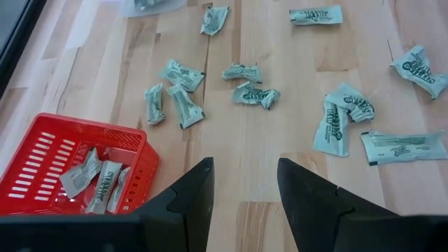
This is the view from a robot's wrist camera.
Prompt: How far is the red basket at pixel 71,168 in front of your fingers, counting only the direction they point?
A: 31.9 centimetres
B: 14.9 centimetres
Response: B

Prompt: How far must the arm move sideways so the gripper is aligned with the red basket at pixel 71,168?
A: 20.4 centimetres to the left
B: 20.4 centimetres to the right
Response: A

